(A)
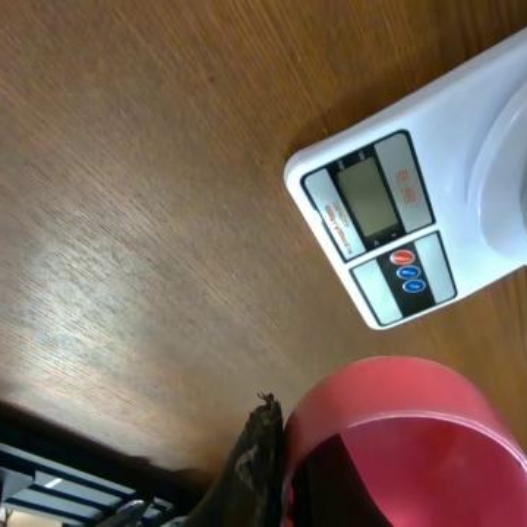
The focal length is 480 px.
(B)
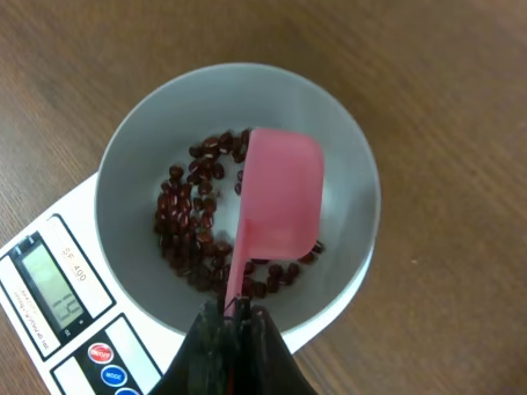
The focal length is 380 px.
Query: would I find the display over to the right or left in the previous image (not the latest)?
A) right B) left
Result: A) right
